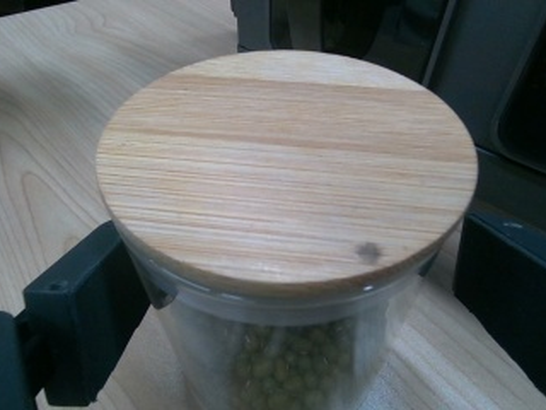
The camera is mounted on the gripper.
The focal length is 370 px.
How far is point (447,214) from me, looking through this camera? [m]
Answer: 0.053m.
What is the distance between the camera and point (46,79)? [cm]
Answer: 27.9cm.
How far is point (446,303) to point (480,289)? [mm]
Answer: 59mm.
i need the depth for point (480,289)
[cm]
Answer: 8.2cm.
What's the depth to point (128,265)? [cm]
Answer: 7.9cm.
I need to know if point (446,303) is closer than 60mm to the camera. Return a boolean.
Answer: False
